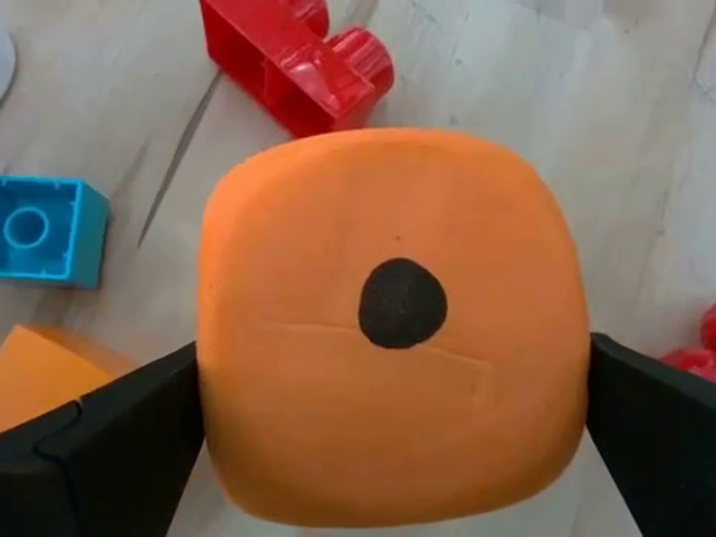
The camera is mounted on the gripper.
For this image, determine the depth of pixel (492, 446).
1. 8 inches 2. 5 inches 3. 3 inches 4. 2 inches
3
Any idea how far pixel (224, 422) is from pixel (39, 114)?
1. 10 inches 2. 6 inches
2
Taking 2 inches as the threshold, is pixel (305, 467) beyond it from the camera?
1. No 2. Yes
2
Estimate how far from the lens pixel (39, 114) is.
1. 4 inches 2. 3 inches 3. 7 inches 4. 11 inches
3
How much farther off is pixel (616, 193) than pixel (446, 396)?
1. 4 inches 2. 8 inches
1
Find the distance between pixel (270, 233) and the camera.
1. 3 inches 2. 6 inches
1
